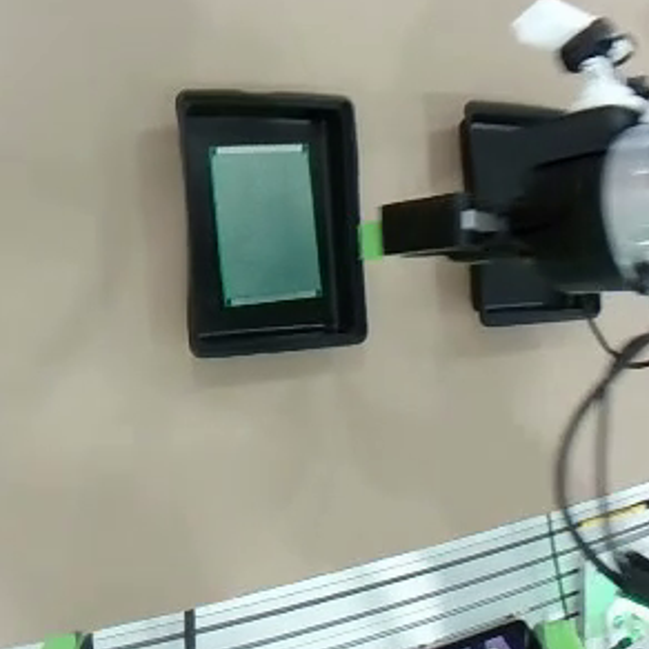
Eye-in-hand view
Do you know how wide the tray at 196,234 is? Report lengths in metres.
Something like 0.13 m.
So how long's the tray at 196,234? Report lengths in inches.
It measures roughly 8 in.
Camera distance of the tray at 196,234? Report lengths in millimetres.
The camera is 578 mm from the tray at 196,234.
